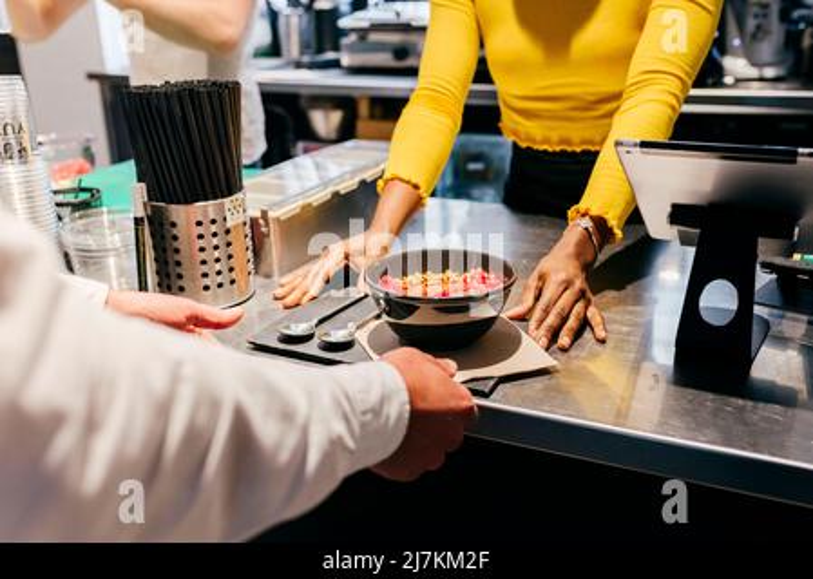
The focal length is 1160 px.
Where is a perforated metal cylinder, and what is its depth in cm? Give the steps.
Pixel: (203, 250)
Endpoints: (158, 203), (247, 299)
Size in the image = √((247 - 158)² + (299 - 203)²) = 131 px
True size ≈ 14.5 cm
Distance from the camera = focal length · true size / size in the image = 1160 · 14.5 / 131 = 128.4 cm
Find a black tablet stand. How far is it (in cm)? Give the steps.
Pixel: (732, 266)
Endpoints: (714, 370), (732, 207)
Size in the image = √((732 - 714)² + (370 - 207)²) = 164 px
True size ≈ 16.2 cm
Distance from the camera = focal length · true size / size in the image = 1160 · 16.2 / 164 = 114.6 cm
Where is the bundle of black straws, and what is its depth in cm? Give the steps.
Pixel: (187, 140)
Endpoints: (169, 84), (205, 199)
Size in the image = √((205 - 169)² + (199 - 84)²) = 121 px
True size ≈ 13.1 cm
Distance from the camera = focal length · true size / size in the image = 1160 · 13.1 / 121 = 125.6 cm
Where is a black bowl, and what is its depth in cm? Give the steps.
Pixel: (440, 310)
Endpoints: (370, 294), (507, 299)
Size in the image = √((507 - 370)² + (299 - 294)²) = 137 px
True size ≈ 13.7 cm
Distance from the camera = focal length · true size / size in the image = 1160 · 13.7 / 137 = 116.0 cm
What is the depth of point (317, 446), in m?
0.941
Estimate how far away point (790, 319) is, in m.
1.242
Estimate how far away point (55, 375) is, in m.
0.823
